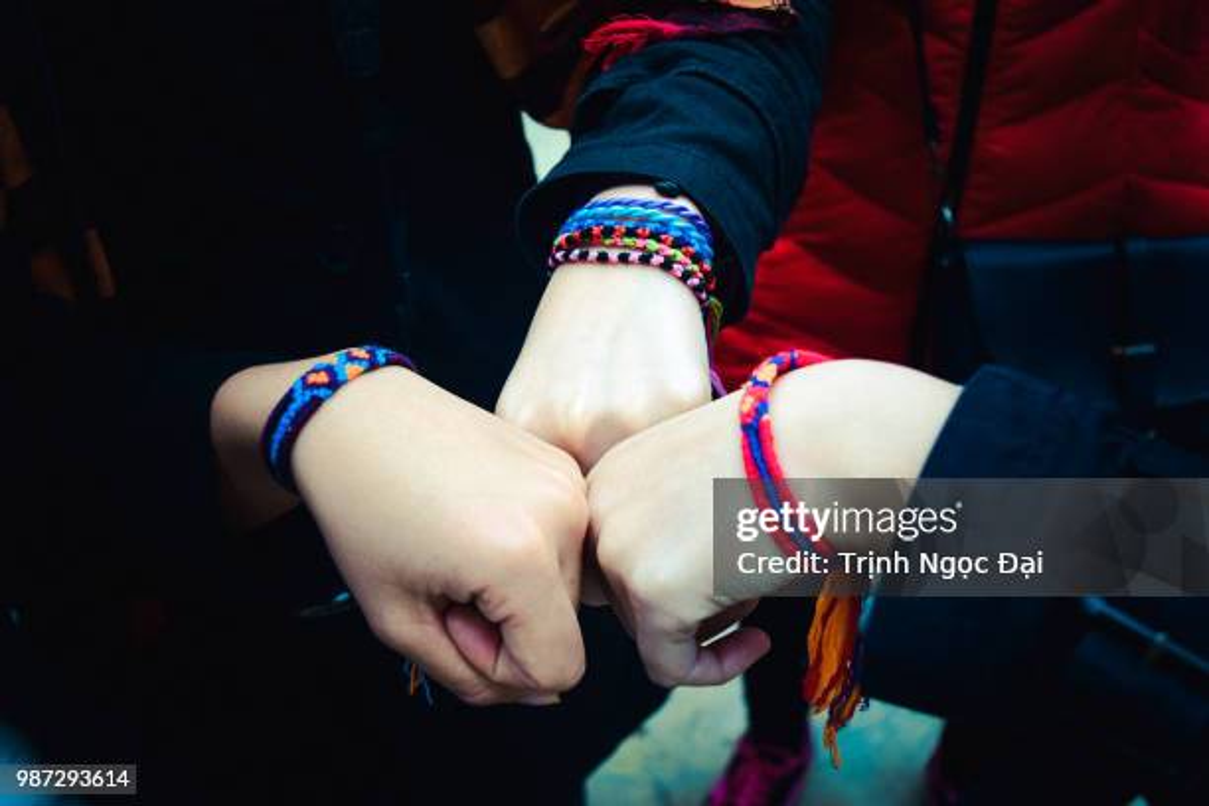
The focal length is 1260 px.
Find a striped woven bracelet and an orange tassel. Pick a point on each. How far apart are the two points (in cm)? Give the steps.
Striped woven bracelet: pixel (830, 603), depth ≈ 41.6 cm
Orange tassel: pixel (832, 662), depth ≈ 41.8 cm
Offset across the image ≈ 2.0 cm
Depth offset = 41.8 - 41.6 = 0.2 cm
Straight-line distance = √(offset across the image² + depth offset²) = √(2.0² + 0.2²) = 2.0 cm
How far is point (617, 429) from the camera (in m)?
0.439
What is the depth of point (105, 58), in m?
0.479
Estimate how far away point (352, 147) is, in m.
0.511
